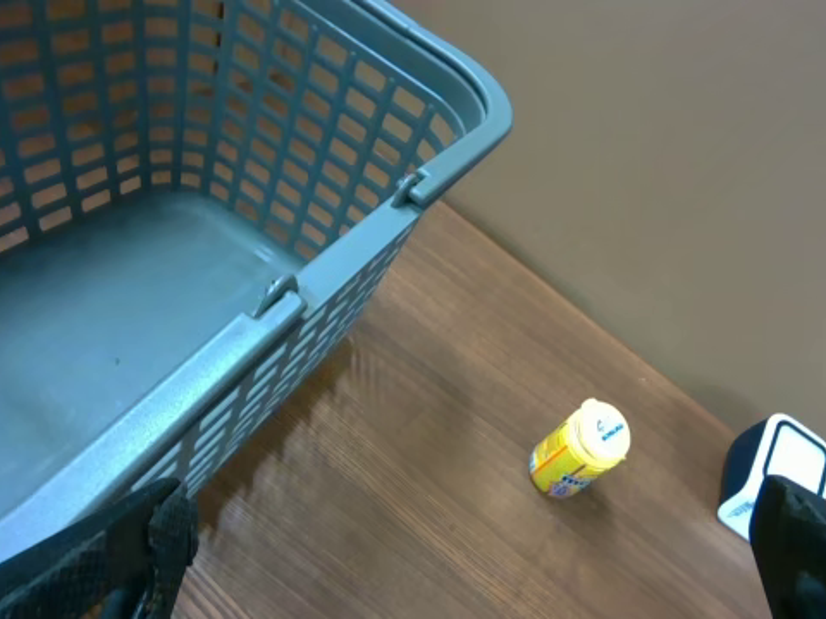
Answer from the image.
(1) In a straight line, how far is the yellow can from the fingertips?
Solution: 39.7 centimeters.
